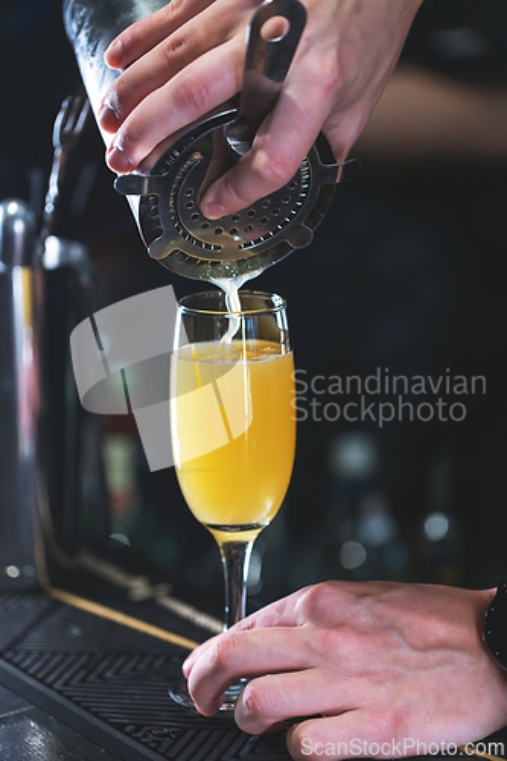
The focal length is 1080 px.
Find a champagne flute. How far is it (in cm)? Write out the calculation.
Pixel: (232, 428)
Opposite edges: (232, 708), (241, 294)
Size in pixels = sqrt((241 - 232)^2 + (708 - 294)^2) = 414 px
True size ≈ 21.0 cm
Distance = focal length * true size / size in pixels = 1080 * 21.0 / 414 = 54.8 cm
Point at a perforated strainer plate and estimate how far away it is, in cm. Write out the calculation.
Pixel: (238, 230)
Opposite edges: (140, 215), (329, 203)
Size in pixels = sqrt((329 - 140)^2 + (215 - 203)^2) = 189 px
True size ≈ 8.6 cm
Distance = focal length * true size / size in pixels = 1080 * 8.6 / 189 = 49.1 cm
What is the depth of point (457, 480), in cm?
78.1
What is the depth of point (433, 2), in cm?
75.1
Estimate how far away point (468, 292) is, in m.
0.760
